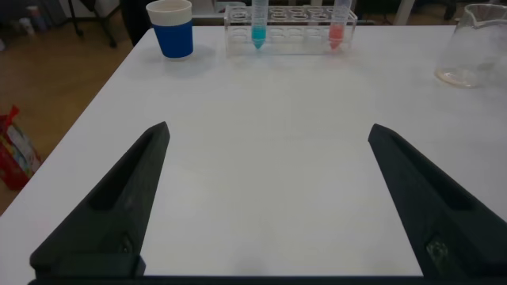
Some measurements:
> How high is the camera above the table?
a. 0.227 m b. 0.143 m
a. 0.227 m
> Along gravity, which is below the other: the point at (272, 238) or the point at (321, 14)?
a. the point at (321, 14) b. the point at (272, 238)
b. the point at (272, 238)
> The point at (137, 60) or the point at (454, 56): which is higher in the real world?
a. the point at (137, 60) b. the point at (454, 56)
b. the point at (454, 56)
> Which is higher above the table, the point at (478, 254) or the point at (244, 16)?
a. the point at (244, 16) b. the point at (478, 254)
b. the point at (478, 254)
